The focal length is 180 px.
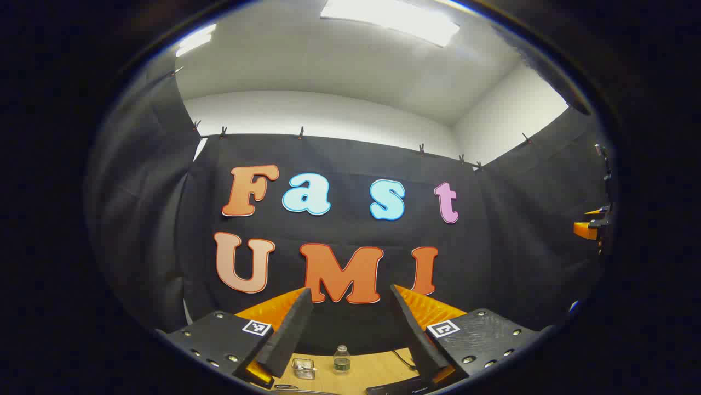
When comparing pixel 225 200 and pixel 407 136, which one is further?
pixel 407 136

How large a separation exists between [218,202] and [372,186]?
68.5 centimetres

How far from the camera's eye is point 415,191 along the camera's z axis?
0.680m

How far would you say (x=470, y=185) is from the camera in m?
0.689

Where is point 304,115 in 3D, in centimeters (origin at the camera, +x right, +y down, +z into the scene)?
(-40.3, -87.3, 136.8)

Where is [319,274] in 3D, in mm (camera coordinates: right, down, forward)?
(-114, 311, 595)

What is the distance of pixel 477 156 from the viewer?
4.745 ft

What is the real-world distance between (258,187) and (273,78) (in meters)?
1.529

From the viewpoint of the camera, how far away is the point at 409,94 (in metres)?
1.481

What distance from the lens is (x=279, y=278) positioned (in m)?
0.591

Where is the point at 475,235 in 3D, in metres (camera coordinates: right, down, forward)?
(0.569, 0.177, 0.629)

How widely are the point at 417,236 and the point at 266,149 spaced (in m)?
0.786

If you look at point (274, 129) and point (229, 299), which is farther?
point (274, 129)

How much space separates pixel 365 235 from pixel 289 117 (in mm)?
1339

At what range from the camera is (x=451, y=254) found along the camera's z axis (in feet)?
2.011

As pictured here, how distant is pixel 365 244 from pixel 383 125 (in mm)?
1394

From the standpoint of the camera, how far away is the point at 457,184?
68.9 centimetres

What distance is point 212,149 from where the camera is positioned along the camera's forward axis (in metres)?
0.683

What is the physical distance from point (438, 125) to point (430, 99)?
408 millimetres

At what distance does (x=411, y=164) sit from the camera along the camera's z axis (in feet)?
2.386

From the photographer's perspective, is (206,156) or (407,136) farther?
(407,136)
